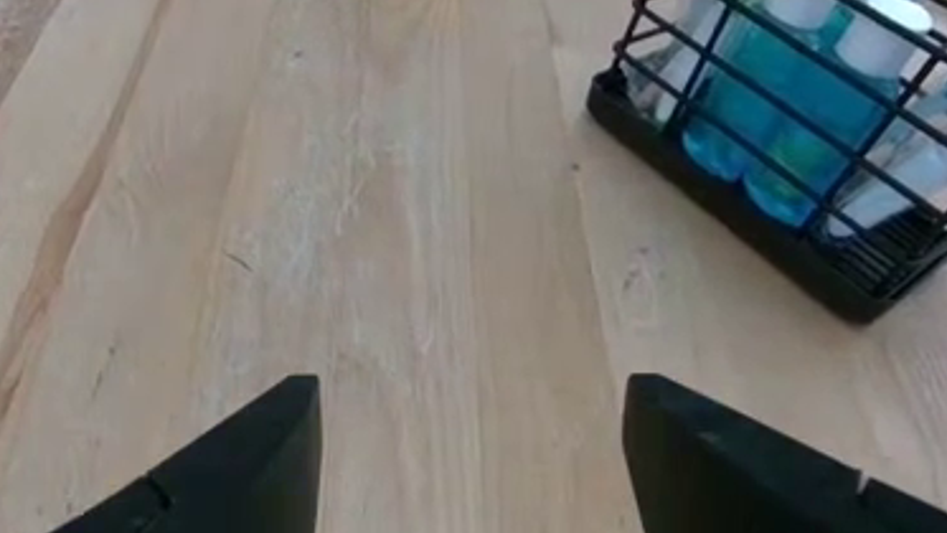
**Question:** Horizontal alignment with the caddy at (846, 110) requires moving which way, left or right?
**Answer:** right

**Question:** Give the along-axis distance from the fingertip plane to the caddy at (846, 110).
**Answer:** 0.197 m more.

